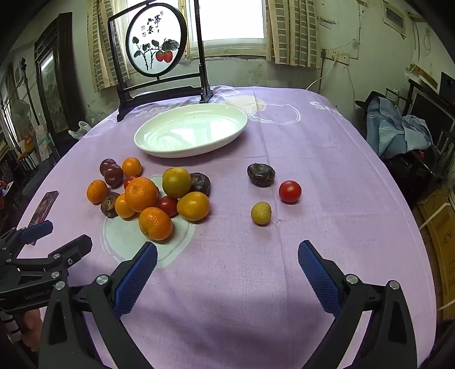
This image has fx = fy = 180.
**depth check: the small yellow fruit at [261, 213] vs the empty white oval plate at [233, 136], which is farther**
the empty white oval plate

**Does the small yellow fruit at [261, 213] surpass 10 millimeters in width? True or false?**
true

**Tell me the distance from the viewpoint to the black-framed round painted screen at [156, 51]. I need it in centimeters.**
about 40.4 centimeters

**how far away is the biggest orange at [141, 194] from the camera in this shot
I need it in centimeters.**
about 19.2 centimeters

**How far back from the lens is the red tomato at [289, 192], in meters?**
about 0.218 meters

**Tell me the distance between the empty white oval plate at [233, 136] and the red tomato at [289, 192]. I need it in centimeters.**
about 15.0 centimeters

